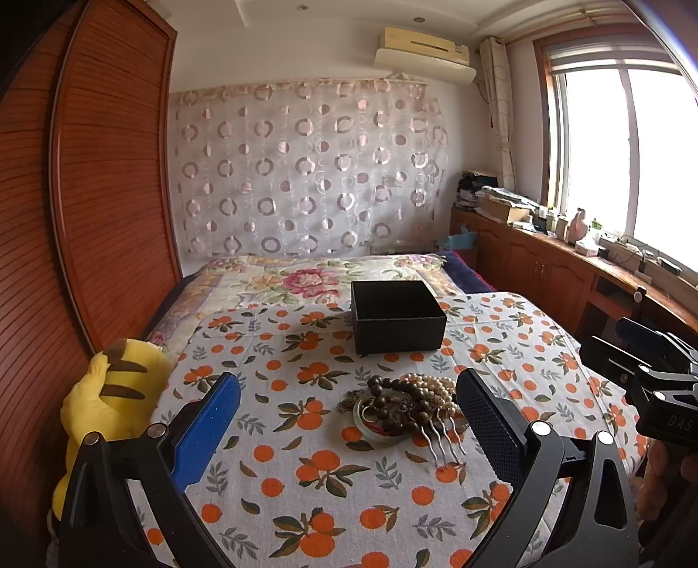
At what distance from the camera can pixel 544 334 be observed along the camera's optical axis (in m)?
0.40

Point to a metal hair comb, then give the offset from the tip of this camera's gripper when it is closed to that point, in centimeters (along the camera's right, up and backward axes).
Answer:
(444, 435), offset (10.2, -11.2, -11.5)

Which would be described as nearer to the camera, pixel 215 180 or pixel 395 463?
pixel 395 463

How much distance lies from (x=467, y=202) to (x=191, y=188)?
233.1 cm

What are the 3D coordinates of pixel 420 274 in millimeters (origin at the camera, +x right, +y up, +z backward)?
(369, 119, -1347)

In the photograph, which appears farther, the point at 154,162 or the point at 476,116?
the point at 476,116

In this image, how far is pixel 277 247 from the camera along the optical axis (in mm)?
2154

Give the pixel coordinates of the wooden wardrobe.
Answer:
(100, 196)

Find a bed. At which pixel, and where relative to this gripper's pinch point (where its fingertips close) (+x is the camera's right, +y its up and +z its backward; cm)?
[305,279], offset (-20.8, 11.8, -114.2)

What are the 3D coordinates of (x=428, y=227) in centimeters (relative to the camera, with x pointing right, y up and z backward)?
(70.4, 61.5, -223.9)

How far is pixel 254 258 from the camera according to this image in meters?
1.44

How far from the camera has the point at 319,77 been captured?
1596 mm

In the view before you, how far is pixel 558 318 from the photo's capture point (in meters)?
1.18

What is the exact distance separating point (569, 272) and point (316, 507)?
1548 mm

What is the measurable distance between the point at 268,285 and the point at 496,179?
6.600 feet

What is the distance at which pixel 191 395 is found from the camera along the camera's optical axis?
285 millimetres

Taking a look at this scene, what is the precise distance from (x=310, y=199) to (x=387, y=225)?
2.223 feet

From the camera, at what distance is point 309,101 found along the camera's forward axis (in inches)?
65.66

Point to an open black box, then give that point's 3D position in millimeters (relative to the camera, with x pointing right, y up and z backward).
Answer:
[395, 321], at (61, -32, -350)

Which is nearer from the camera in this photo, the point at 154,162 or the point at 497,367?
the point at 497,367

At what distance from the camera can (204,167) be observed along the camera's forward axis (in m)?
1.75

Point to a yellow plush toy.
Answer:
(104,398)
